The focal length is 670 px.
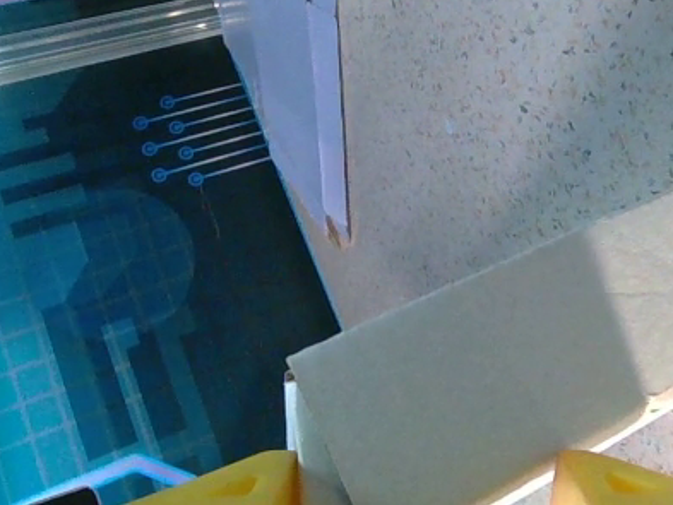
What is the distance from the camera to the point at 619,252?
10.1 cm

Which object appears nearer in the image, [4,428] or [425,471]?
[425,471]

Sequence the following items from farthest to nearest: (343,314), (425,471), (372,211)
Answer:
(343,314)
(372,211)
(425,471)

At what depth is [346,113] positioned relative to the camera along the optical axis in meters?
0.472

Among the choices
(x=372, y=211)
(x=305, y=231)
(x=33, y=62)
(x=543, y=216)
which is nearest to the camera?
(x=543, y=216)

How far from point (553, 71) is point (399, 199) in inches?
8.15

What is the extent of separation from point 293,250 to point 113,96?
11.67 inches

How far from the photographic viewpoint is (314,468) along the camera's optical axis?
0.087 metres

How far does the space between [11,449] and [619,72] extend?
741 mm

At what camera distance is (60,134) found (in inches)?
33.38

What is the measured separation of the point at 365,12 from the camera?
1.236 feet

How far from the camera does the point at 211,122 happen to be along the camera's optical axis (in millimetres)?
880

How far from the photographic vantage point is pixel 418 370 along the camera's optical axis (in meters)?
0.091

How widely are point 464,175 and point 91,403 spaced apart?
0.587 metres

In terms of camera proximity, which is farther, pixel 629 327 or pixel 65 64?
pixel 65 64

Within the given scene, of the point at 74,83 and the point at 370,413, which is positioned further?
the point at 74,83

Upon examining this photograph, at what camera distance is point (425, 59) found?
0.321 m

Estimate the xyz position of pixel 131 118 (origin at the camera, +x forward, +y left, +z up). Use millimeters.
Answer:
(866, 252, 166)

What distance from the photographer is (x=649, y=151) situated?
0.192m

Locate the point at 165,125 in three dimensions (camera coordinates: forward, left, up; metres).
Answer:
(0.869, 0.212, 0.159)

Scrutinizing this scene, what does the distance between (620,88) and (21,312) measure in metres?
0.740

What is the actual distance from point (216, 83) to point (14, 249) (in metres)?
0.314

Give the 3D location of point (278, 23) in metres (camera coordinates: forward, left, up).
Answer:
(0.542, 0.046, 0.184)
